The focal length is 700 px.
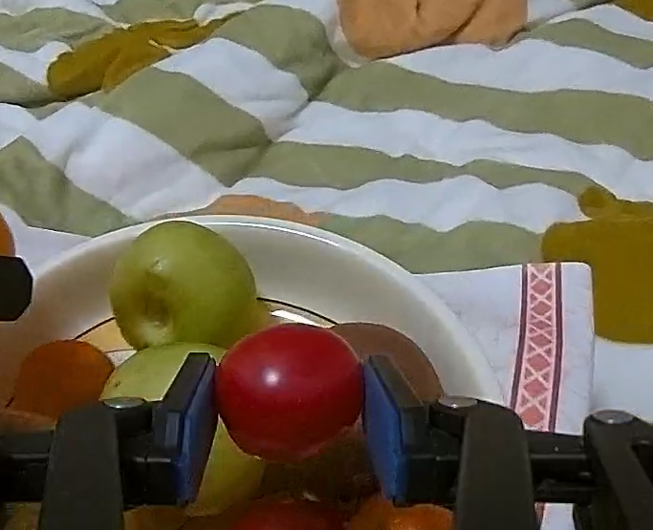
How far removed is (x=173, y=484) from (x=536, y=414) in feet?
0.605

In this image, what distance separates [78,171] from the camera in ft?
1.880

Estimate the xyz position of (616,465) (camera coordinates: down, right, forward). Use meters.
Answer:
(0.025, 0.036, 0.081)

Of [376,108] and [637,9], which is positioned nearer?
[376,108]

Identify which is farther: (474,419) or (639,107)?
(639,107)

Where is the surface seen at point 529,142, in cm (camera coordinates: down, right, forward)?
(-10.8, 18.4, 62.4)

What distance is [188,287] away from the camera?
0.756ft

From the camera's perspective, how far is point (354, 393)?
0.448 feet

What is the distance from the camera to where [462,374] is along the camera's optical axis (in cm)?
22.8

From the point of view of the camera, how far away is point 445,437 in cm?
10.3

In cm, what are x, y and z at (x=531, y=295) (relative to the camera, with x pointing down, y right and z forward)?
(1.4, 8.8, 29.9)

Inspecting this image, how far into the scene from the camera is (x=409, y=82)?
70.6 cm

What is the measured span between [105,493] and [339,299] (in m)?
0.194

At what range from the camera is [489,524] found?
2.75 inches

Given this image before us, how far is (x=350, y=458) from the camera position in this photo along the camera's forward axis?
0.672 ft

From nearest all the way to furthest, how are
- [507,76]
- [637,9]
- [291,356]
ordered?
[291,356], [507,76], [637,9]

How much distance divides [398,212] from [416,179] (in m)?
0.073

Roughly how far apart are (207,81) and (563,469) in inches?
23.26

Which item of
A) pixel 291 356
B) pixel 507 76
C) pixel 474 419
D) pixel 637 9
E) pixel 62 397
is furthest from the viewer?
pixel 637 9

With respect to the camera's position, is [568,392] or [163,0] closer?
[568,392]

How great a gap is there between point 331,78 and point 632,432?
660 millimetres

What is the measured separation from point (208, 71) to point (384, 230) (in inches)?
10.02

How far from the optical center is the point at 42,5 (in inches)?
31.38
